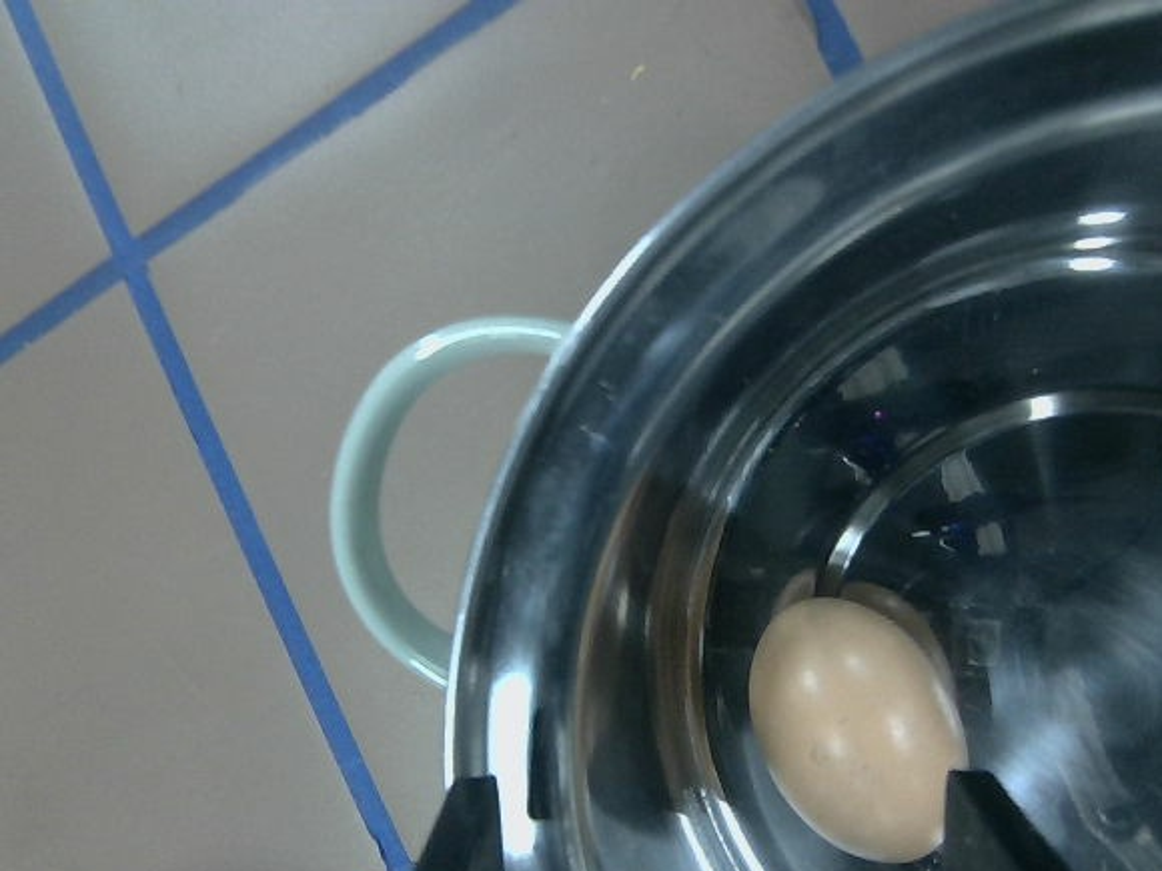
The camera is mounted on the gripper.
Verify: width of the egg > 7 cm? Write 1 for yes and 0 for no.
0
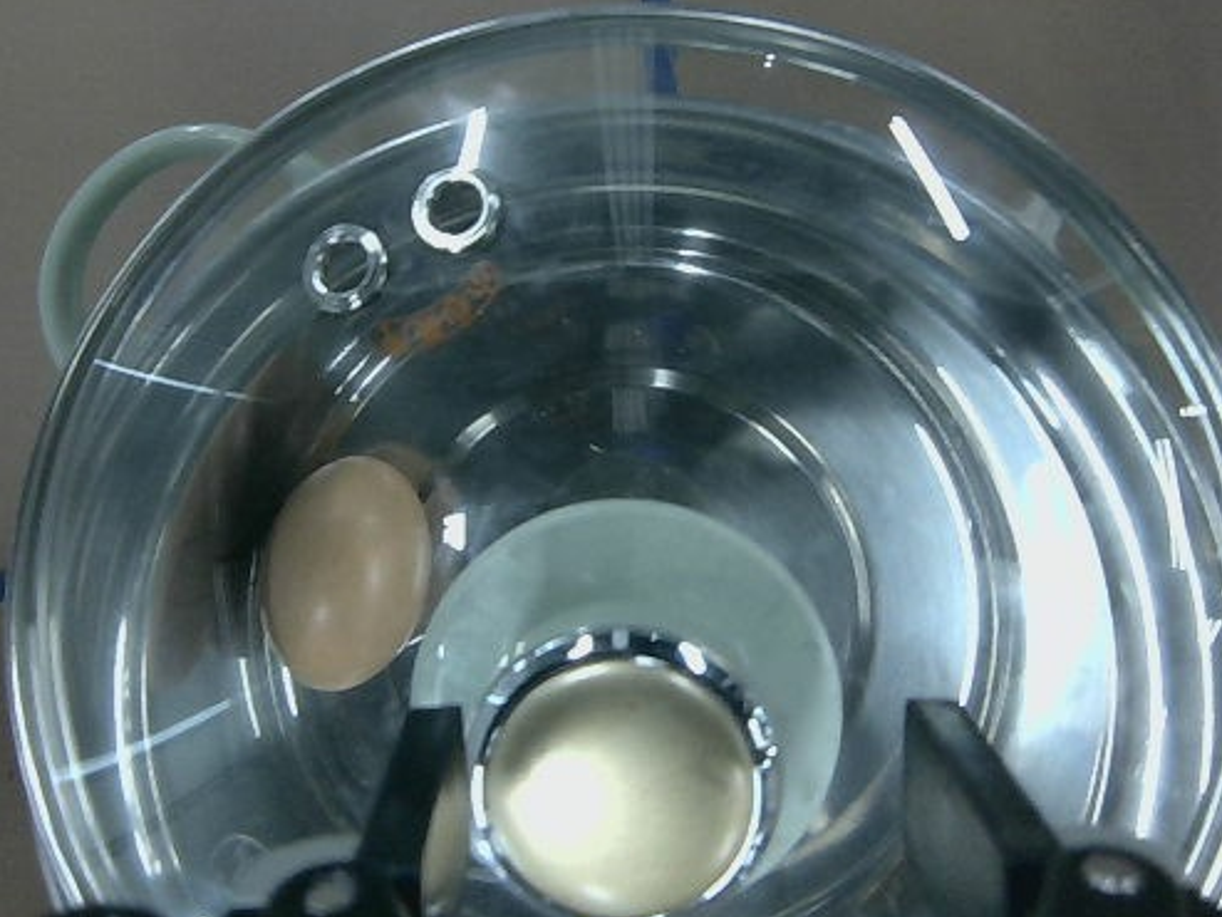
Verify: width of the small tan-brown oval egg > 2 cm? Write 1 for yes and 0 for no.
1
